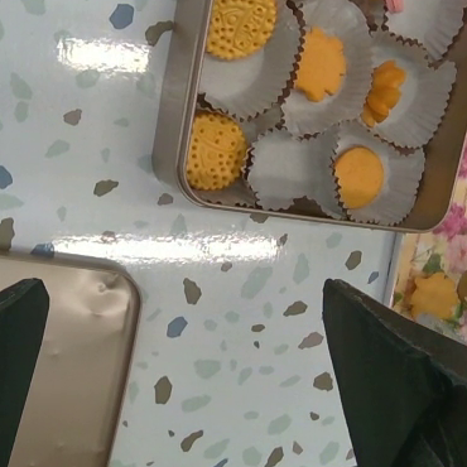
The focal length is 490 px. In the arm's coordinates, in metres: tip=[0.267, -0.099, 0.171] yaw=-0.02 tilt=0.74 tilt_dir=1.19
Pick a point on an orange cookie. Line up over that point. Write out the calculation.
Orange cookie: at (217, 155)
Going straight down, the gripper lands at: (109, 207)
Gap right in the image ≈ 0.063 m
Gap up in the image ≈ 0.031 m
Image right, in the arm's axes = (cos(yaw), sin(yaw)) = (cos(-0.02), sin(-0.02)) = (1.000, -0.020)
Image up, in the arm's axes = (-sin(yaw), cos(yaw)) = (0.020, 1.000)
Move = gap right × image right + gap up × image up = 0.063 × (1.000, -0.020) + 0.031 × (0.020, 1.000) = (0.064, 0.030) m
New position = tip + move = (0.267, -0.099) + (0.064, 0.030) = (0.331, -0.069) m
Length of the move = √(0.064² + 0.030²) = 0.071 m
Lined up before moving (within 0.02 m)? 0.071 ≥ 0.02, so no
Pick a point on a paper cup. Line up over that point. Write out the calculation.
Paper cup: at (410, 126)
Going straight down, the gripper lands at: (109, 207)
Gap right in the image ≈ 0.201 m
Gap up in the image ≈ 0.051 m
Image right, in the arm's axes = (cos(yaw), sin(yaw)) = (cos(-0.02), sin(-0.02)) = (1.000, -0.020)
Image up, in the arm's axes = (-sin(yaw), cos(yaw)) = (0.020, 1.000)
Move = gap right × image right + gap up × image up = 0.201 × (1.000, -0.020) + 0.051 × (0.020, 1.000) = (0.202, 0.047) m
New position = tip + move = (0.267, -0.099) + (0.202, 0.047) = (0.469, -0.052) m
Length of the move = √(0.202² + 0.047²) = 0.207 m
Lined up before moving (within 0.02 m)? 0.207 ≥ 0.02, so no
